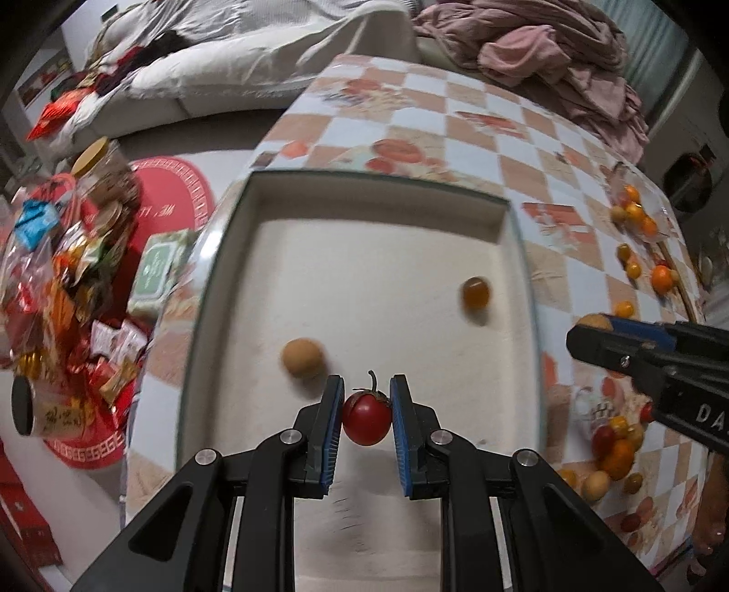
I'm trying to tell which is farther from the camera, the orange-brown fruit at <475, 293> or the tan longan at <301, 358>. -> the orange-brown fruit
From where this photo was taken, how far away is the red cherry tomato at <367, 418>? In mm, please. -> 108 mm
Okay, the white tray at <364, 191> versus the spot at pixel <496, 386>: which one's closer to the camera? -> the spot at pixel <496, 386>
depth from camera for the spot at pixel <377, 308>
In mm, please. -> 185 mm
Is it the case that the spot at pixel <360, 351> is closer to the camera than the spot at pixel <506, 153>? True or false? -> true
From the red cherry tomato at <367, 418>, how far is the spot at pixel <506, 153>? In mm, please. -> 329 mm
